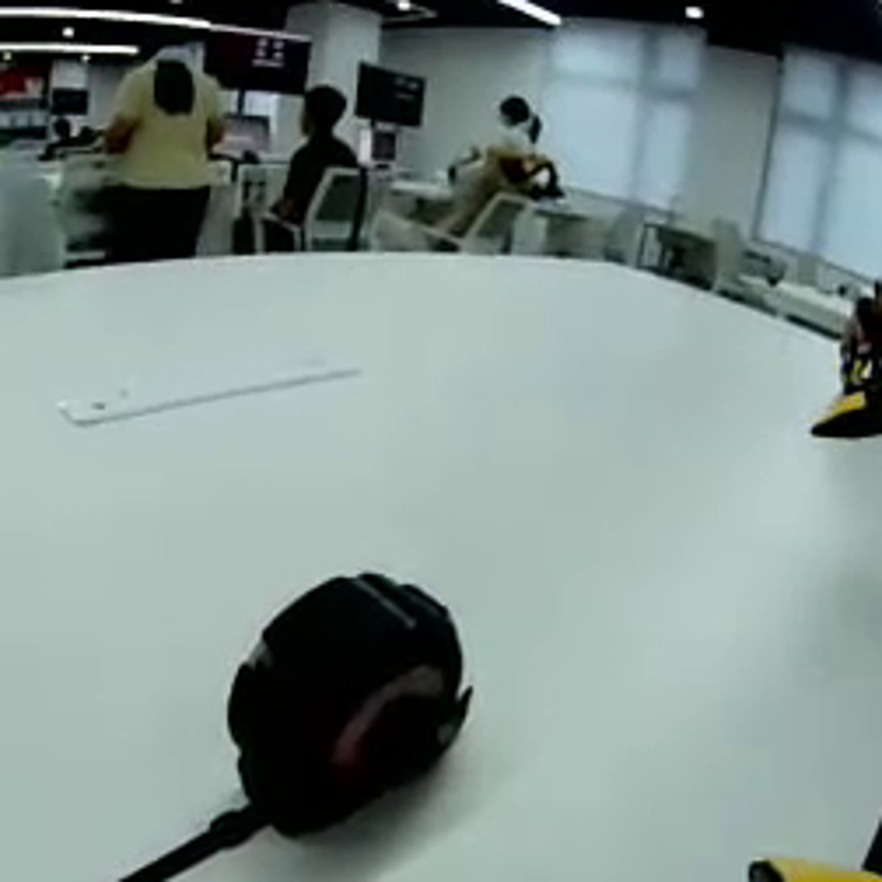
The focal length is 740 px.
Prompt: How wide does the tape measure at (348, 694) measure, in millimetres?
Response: about 88 mm

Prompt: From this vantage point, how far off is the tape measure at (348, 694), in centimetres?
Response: about 23.1 cm

